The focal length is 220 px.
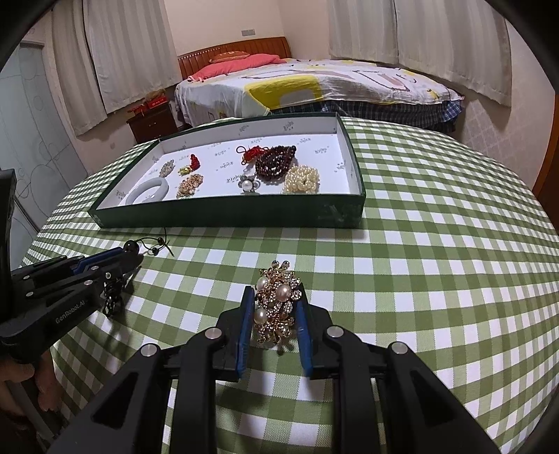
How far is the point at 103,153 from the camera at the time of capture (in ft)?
5.83

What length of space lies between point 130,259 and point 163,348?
8.6 cm

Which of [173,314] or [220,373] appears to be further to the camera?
[173,314]

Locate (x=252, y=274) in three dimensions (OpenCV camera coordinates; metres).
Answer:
(-0.014, 0.025, 0.155)

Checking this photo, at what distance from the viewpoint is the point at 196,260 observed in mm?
171

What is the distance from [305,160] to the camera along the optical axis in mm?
247

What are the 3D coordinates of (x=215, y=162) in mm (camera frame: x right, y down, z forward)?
(-81, -110, 283)

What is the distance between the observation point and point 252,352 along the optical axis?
0.12 metres

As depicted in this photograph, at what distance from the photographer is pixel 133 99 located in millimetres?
1551

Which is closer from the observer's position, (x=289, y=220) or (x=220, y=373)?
(x=220, y=373)

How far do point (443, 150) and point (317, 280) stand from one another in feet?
1.09

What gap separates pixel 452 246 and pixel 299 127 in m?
0.27

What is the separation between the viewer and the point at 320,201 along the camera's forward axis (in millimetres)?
150

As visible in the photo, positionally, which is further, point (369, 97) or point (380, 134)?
point (369, 97)

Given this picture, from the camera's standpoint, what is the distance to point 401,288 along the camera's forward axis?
0.415ft

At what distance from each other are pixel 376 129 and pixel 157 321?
0.39m

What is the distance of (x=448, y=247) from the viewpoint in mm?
138

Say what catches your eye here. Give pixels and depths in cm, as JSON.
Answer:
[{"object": "dark nightstand", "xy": [150, 121], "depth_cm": 161.6}, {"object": "bed", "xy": [314, 87], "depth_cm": 47.6}]
